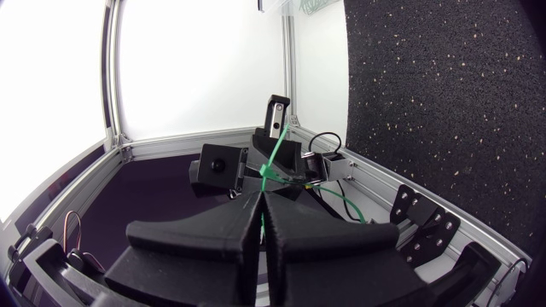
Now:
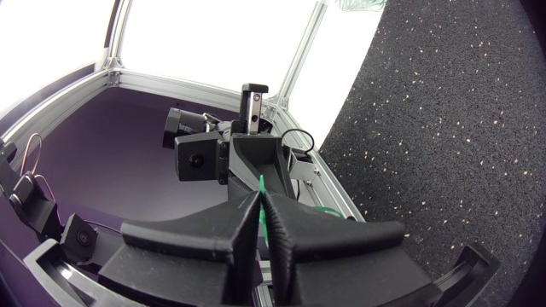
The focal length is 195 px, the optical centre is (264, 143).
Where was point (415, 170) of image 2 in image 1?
[436, 114]
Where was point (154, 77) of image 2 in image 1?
[166, 140]
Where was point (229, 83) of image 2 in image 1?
[238, 122]
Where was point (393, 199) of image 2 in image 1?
[430, 149]
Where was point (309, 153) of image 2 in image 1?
[338, 151]
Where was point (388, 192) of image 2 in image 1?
[423, 146]
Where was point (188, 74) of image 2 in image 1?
[196, 128]
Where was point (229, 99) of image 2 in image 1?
[247, 136]
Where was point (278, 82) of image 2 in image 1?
hidden
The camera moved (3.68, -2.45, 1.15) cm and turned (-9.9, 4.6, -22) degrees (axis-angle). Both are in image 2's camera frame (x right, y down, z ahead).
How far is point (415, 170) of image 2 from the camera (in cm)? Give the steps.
In image 1: (436, 114)
Lens distortion: too large to triangulate
Depth by eye ≈ 25.0 cm
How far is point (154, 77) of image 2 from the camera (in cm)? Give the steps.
In image 1: (166, 140)
Lens distortion: too large to triangulate
Depth by eye ≈ 63.2 cm
